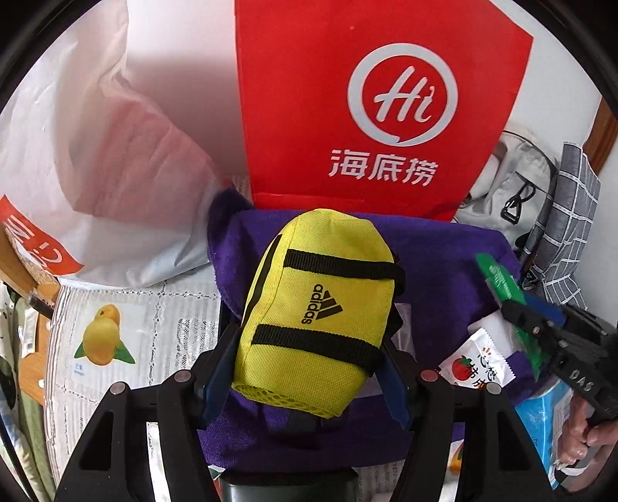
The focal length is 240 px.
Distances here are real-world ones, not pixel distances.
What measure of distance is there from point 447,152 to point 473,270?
0.490 ft

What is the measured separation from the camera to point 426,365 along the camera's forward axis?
17.9cm

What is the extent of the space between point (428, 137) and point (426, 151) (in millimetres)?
14

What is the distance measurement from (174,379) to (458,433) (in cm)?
20.0

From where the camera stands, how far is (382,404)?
0.161 meters

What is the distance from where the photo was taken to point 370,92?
0.121 meters

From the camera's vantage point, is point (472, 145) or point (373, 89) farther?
point (472, 145)

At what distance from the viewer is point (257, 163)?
17.5 cm

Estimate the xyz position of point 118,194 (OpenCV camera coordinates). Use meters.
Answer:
(-0.109, -0.043, 0.103)

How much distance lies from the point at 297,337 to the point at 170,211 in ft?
0.439

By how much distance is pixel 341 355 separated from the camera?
0.286 feet

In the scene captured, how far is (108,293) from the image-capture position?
0.188 m

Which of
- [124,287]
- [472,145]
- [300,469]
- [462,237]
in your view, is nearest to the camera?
[300,469]

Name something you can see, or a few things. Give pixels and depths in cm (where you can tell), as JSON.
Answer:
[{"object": "purple cloth", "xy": [444, 266], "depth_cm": 23.5}, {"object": "red paper bag", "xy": [371, 104], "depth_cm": 12.9}, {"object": "fruit-print counter", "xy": [116, 340], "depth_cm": 16.7}, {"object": "white plastic bag", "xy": [97, 166]}]

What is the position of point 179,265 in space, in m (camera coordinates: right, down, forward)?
(-0.109, -0.003, 0.187)

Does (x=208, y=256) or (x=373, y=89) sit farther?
(x=208, y=256)

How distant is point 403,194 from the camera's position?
20.1 cm

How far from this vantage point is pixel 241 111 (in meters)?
0.136
